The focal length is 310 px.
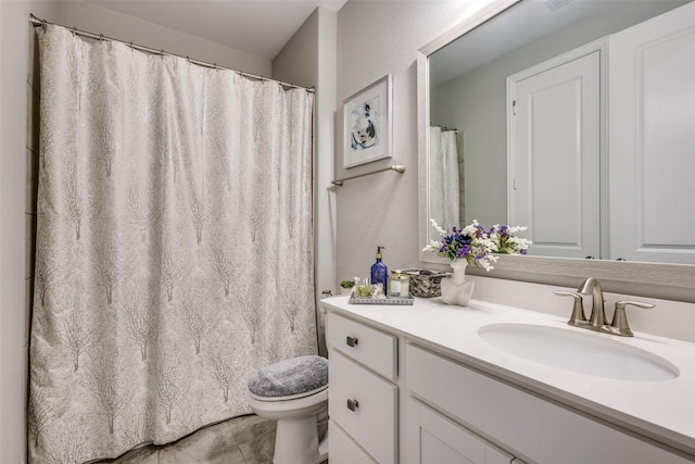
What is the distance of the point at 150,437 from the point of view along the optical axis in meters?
1.64

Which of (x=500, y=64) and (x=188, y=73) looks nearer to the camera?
(x=500, y=64)

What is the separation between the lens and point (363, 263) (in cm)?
188

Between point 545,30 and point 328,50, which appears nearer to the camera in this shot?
point 545,30

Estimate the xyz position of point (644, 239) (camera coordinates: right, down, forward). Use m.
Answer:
(0.79, 0.02, 0.83)

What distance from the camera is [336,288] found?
2170 mm

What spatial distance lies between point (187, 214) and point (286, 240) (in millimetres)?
582

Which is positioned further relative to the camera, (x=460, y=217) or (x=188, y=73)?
(x=188, y=73)

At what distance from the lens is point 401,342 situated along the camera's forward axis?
913mm

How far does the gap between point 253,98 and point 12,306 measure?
151 cm

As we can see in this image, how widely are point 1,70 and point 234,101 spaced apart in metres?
0.97

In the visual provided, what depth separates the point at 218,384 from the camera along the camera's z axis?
179 centimetres

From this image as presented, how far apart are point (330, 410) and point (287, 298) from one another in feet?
2.83

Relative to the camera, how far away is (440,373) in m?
0.78

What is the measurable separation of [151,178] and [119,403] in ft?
3.76

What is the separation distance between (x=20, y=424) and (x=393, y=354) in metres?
1.60

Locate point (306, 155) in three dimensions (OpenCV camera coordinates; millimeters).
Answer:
(-271, -506, 2090)

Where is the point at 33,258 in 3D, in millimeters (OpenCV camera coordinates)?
(-1436, 119, 1434)

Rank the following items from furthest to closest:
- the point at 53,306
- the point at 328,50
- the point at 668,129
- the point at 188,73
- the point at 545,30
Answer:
the point at 328,50 → the point at 188,73 → the point at 53,306 → the point at 545,30 → the point at 668,129

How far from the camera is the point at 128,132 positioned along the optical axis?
161 centimetres

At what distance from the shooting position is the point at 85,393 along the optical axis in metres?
1.49

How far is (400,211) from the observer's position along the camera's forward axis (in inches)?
63.4

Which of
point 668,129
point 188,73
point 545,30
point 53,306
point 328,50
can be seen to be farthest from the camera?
point 328,50
